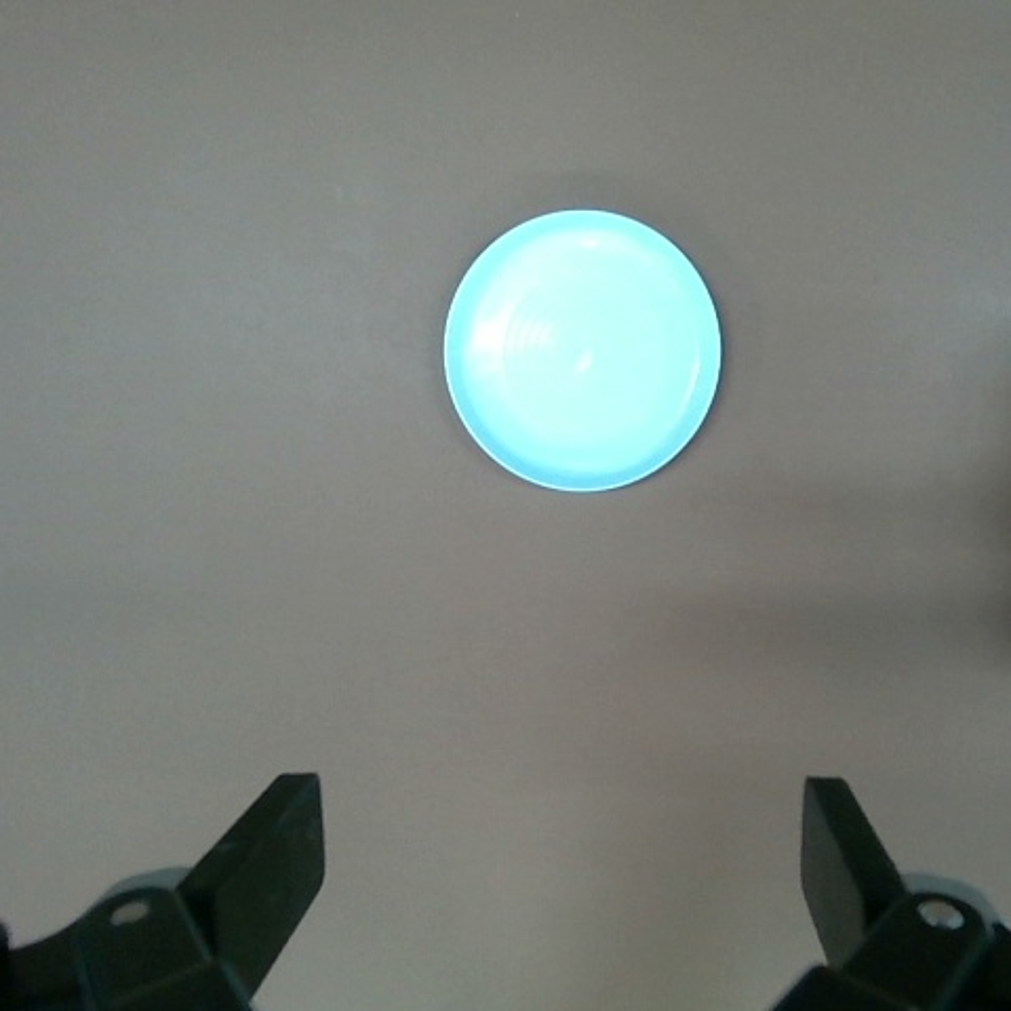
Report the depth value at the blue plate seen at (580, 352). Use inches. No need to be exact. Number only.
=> 22
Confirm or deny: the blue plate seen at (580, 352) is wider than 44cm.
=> no
